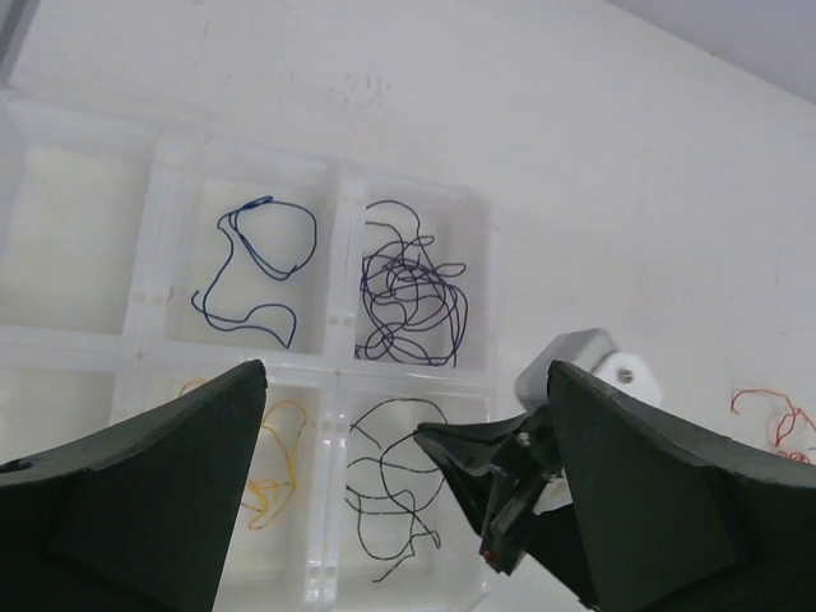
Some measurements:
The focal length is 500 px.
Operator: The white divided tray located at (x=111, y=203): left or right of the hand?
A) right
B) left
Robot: B)
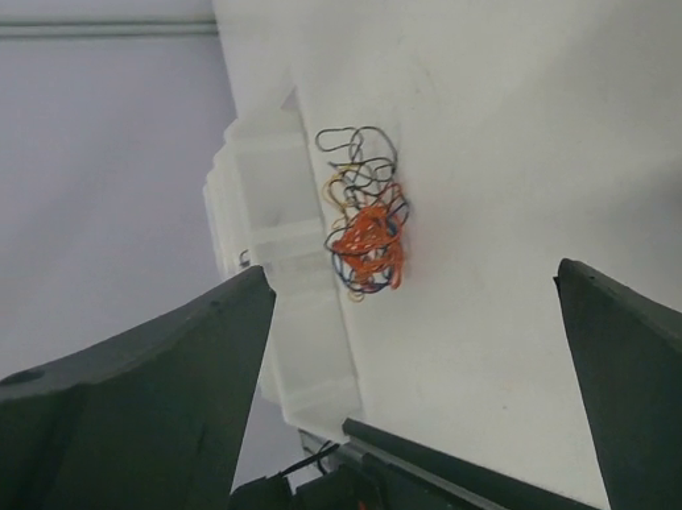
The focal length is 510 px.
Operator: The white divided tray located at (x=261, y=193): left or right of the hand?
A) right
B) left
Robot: B)
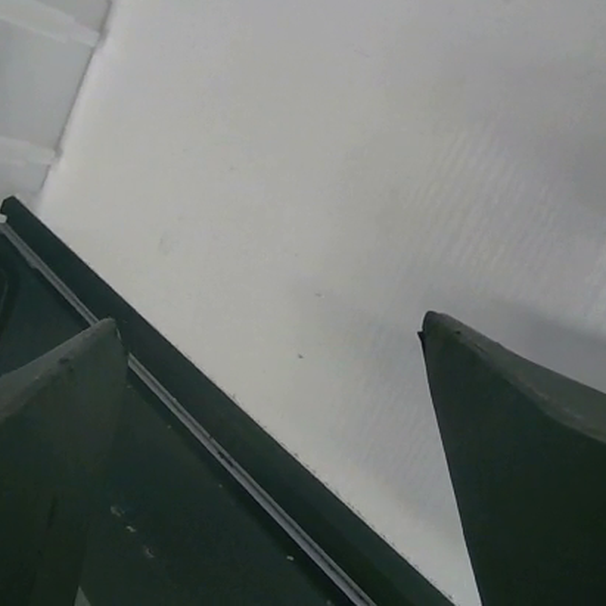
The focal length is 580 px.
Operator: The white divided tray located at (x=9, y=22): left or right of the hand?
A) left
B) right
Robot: A)
